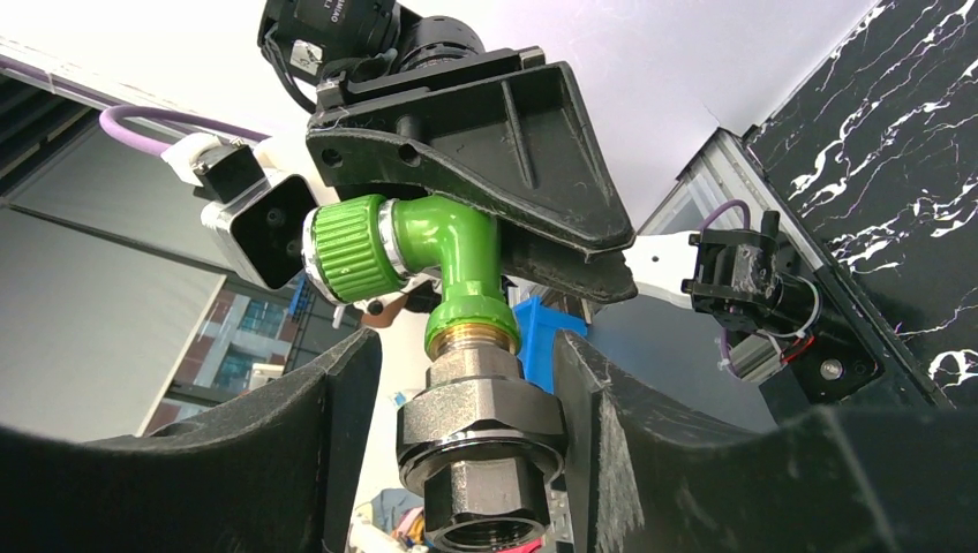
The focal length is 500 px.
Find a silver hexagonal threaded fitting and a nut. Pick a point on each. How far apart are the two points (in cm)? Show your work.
Silver hexagonal threaded fitting: pixel (480, 425), depth ≈ 10.3 cm
Nut: pixel (487, 512), depth ≈ 9.6 cm
Difference in the image plane ≈ 1.5 cm
Depth difference = 10.3 - 9.6 = 0.7 cm
Total distance = √(difference in the image plane² + depth difference²) = √(1.5² + 0.7²) = 1.7 cm
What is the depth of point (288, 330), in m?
2.936
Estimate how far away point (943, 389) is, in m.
0.382
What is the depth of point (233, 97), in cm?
66.7
